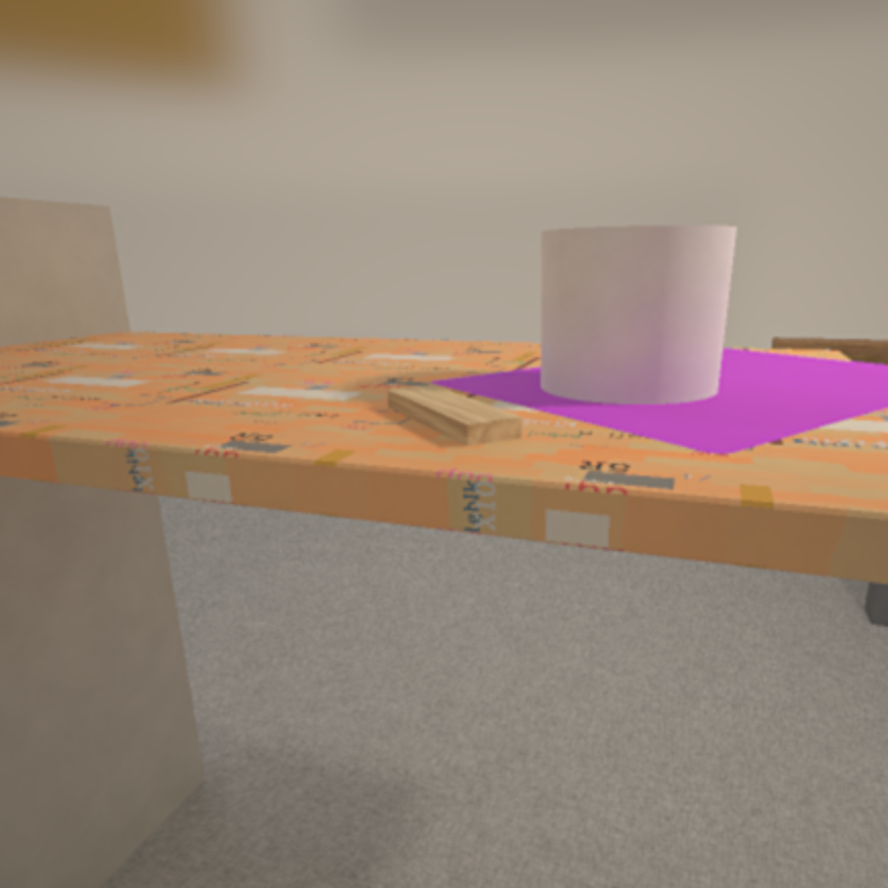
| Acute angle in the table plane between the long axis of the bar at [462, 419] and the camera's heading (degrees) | 25 |
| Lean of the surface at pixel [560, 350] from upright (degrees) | 1 |
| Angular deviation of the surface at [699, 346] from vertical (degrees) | 1 |
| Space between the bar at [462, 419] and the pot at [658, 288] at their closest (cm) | 8.6 |
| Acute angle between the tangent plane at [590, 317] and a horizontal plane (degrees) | 89 |
